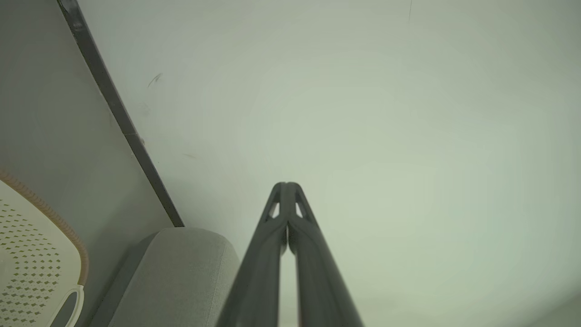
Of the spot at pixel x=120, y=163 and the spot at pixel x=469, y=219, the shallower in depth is the spot at pixel x=120, y=163.
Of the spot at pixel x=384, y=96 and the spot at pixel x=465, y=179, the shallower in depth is the spot at pixel x=384, y=96.
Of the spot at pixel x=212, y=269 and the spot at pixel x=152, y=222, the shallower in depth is the spot at pixel x=212, y=269.
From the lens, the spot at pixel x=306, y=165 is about 811 millimeters away.
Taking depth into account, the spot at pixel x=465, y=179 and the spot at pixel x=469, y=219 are 239 millimeters apart.
